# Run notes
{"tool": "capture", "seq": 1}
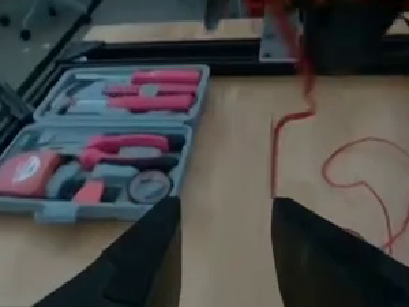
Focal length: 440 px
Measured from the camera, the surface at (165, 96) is 0.538 meters away.
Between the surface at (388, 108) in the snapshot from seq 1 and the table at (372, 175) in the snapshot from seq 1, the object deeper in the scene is the surface at (388, 108) in the snapshot from seq 1.
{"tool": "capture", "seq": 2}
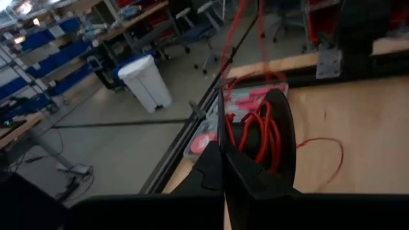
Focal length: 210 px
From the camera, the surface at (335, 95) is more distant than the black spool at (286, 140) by 0.333 meters.
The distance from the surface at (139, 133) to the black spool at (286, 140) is 2.435 meters.
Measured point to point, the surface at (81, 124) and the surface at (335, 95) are 3.779 meters apart.
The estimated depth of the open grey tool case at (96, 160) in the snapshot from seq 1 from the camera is 0.454 meters.
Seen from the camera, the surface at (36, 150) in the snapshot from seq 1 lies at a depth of 0.477 meters.
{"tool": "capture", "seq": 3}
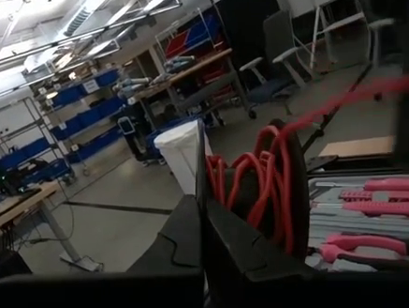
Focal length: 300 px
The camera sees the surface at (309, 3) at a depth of 4.229 meters.
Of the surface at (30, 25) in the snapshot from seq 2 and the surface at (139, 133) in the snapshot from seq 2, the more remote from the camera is the surface at (30, 25) in the snapshot from seq 2.
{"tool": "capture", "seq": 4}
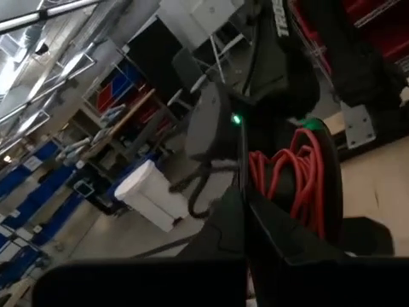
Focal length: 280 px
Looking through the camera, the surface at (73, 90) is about 5.290 meters away.
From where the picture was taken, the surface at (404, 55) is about 1.418 meters away.
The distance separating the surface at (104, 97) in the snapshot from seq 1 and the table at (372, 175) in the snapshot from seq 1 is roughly 0.326 meters.
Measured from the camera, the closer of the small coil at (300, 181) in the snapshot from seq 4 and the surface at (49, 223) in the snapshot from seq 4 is the small coil at (300, 181) in the snapshot from seq 4.
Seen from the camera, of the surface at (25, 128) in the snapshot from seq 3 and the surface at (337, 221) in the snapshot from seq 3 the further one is the surface at (25, 128) in the snapshot from seq 3.
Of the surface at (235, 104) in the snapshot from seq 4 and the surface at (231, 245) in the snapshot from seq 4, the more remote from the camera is the surface at (235, 104) in the snapshot from seq 4.
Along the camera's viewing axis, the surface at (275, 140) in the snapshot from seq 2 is 0.130 meters out.
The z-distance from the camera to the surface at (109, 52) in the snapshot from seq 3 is 5.631 meters.
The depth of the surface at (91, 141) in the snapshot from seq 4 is 3.556 meters.
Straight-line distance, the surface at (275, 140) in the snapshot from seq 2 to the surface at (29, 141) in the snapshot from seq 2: 2.636 meters.
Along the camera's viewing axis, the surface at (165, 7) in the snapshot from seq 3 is 5.593 meters out.
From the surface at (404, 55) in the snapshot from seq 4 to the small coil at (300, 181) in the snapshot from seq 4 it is 1.752 meters.
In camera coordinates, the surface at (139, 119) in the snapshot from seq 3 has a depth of 3.817 meters.
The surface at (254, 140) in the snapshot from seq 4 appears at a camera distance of 0.257 meters.
